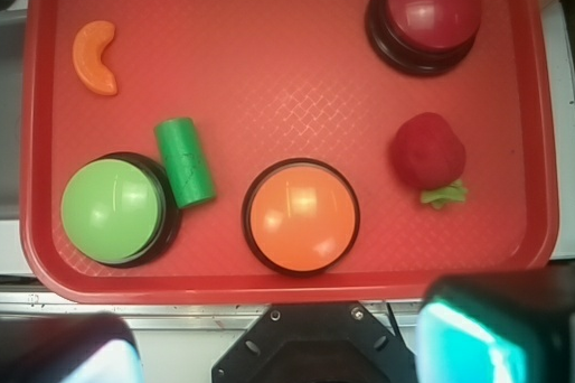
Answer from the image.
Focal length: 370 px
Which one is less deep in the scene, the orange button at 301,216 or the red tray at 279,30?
orange button
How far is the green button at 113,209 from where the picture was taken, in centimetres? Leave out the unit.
24.7
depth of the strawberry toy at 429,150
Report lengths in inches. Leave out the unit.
10.4
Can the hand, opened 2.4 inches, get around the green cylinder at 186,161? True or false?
true
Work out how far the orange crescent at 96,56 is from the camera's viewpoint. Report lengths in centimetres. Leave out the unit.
28.8
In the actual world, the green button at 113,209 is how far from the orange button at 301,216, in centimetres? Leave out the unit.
12.8
